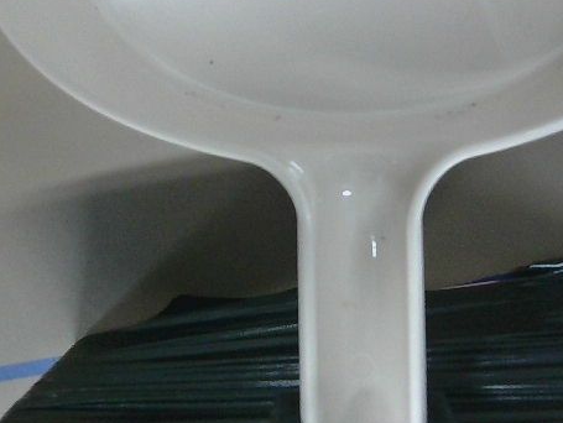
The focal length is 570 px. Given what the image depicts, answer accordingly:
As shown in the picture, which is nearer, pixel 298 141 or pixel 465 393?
pixel 298 141

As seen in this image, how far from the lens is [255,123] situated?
0.182m

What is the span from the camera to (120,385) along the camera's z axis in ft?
0.804

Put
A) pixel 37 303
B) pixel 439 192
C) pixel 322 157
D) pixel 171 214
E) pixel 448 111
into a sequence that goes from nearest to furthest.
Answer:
pixel 322 157
pixel 448 111
pixel 439 192
pixel 171 214
pixel 37 303

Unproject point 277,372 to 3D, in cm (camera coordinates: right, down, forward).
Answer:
(-0.1, 6.4, 22.6)

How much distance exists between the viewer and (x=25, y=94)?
0.258 meters

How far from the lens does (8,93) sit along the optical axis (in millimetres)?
259

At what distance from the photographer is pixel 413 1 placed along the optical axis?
0.625ft

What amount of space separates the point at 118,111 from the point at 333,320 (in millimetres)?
77

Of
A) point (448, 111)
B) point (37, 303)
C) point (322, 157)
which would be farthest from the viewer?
point (37, 303)

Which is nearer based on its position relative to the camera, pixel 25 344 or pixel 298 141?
pixel 298 141

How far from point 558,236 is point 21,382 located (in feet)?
0.959

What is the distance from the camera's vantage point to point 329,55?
0.642ft

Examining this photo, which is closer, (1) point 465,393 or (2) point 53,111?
(1) point 465,393

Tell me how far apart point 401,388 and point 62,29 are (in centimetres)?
13.3

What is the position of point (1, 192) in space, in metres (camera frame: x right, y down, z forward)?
(-0.131, -0.009, 0.279)

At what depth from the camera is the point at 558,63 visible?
179mm

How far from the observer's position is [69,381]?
25.9 cm

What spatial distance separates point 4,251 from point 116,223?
2.47 inches

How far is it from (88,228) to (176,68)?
11.6 cm

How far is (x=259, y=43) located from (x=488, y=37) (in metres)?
0.076

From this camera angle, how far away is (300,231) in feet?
0.453

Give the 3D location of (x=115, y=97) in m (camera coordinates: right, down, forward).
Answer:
(-0.045, -0.031, 0.161)
